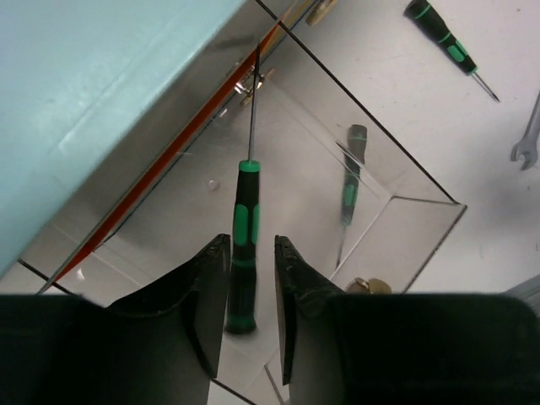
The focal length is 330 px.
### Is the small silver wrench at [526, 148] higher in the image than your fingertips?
Yes.

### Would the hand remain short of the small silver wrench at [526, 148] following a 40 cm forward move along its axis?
no

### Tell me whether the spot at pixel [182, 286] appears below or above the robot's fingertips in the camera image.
The spot at pixel [182, 286] appears below the robot's fingertips in the camera image.

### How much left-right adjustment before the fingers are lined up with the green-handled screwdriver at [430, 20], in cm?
Close to 16.8 cm to the right.

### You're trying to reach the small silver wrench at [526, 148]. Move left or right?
I'd say right.

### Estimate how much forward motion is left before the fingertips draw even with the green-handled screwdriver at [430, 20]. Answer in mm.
It's 264 mm.

